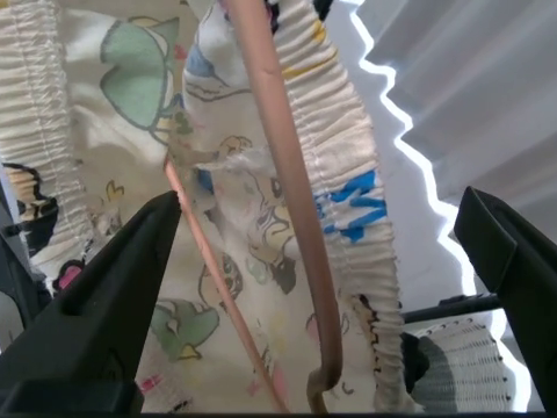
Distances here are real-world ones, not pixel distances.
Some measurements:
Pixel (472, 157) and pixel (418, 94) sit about 0.30 m from each other.
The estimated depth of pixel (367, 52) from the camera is 1.42 m.
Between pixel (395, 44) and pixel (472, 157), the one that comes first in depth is pixel (472, 157).
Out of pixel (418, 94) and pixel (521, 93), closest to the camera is pixel (521, 93).
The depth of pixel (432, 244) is 1.24 m.
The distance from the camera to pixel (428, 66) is 1.19 m.
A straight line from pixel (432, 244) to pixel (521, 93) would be 0.53 m long.
